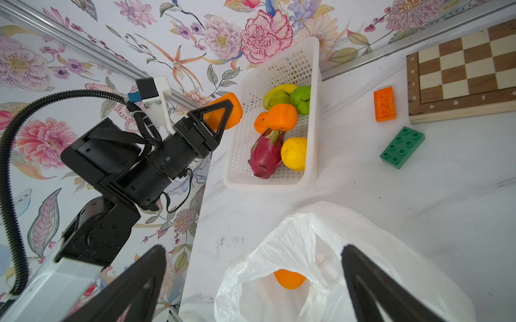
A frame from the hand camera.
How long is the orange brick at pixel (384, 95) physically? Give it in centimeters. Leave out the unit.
6.4
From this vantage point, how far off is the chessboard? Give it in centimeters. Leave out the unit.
27.6
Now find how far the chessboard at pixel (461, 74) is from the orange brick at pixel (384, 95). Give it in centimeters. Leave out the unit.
10.3
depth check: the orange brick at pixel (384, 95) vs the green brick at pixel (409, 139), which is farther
orange brick
